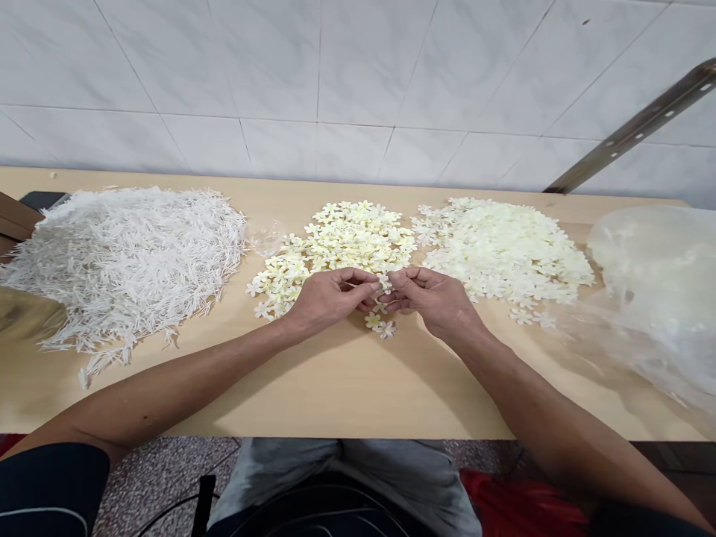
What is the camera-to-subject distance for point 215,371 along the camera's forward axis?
0.225 metres

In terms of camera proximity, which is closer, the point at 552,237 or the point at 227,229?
the point at 227,229

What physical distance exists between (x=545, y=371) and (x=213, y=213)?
64.4 cm

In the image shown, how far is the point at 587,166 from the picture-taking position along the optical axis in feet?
1.999

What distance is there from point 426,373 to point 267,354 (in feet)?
0.717

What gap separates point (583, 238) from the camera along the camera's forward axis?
58.3cm

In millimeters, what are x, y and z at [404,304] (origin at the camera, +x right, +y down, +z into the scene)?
(64, 68, 353)

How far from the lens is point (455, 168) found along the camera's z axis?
0.579 metres

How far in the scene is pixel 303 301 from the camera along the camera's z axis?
273 mm

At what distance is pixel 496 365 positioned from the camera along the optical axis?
0.921ft

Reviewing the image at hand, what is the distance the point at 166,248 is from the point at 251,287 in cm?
15.5

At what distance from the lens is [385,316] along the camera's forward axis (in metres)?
0.376

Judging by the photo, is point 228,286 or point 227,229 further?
point 227,229

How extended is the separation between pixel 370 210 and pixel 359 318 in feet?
0.975

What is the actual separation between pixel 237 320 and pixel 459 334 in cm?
29.4

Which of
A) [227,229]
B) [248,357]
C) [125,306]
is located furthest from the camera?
[227,229]

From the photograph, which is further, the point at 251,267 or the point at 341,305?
the point at 251,267

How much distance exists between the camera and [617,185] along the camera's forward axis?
2.324ft

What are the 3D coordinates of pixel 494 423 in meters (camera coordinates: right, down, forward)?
(0.166, 0.255, 0.325)

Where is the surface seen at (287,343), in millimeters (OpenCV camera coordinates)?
(-80, 111, 256)

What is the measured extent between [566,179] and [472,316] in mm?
631

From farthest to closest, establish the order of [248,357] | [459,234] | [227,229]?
1. [459,234]
2. [227,229]
3. [248,357]

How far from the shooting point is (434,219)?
1.712ft
